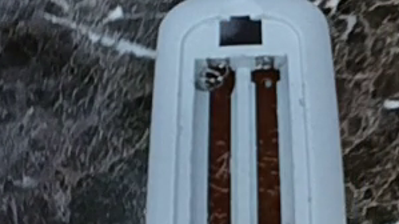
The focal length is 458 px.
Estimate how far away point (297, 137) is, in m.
0.098
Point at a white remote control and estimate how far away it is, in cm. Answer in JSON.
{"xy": [242, 150], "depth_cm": 9.8}
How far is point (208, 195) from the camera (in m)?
0.095
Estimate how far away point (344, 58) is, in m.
0.195
